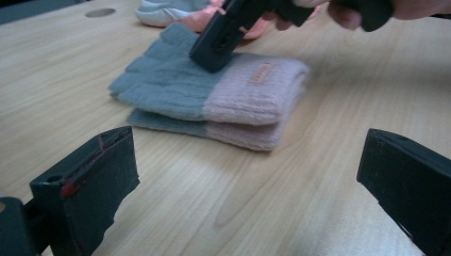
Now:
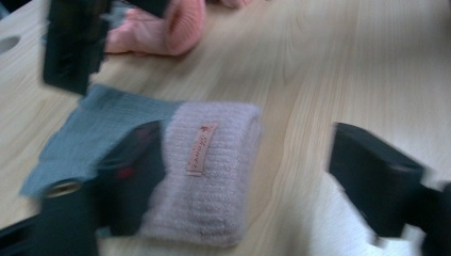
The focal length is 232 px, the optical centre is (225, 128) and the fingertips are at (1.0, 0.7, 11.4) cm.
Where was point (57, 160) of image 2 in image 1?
[140, 73]
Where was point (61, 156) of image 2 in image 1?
[143, 70]
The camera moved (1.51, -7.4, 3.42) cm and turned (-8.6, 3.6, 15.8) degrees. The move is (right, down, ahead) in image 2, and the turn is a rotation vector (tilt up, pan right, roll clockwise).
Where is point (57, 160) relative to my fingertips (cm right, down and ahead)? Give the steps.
In image 1: (140, 73)
Lens distortion: small
Without the rotation = (140, 73) rotated by (8.6, -3.6, -15.8) degrees = (102, 63)
Disparity in y = 63 − 160 = -97 px
Pixels from centre = 63 − 128 = -65 px
Depth = (focal length × move down − pixels from centre × move ahead) ÷ disparity = (232 × (-7.4) − (-65) × 3.42) ÷ (-97) = (-1716.8 − (-222.3)) ÷ (-97) = -1494.5 ÷ (-97) = 15.4 cm
Right of the camera = (x − centre x) × depth ÷ focal length = (57 − 225) × 15.4 ÷ 232 = -11.2 cm
Down from the camera = (y − centre y) × depth ÷ focal length = (160 − 128) × 15.4 ÷ 232 = 2.1 cm
Offset = (right, down, depth) − fingertips = (-11.2, 2.1, 15.4) − (1.0, 0.7, 11.4) = (-12.2, 1.4, 4.0) cm
Between the fingers? no
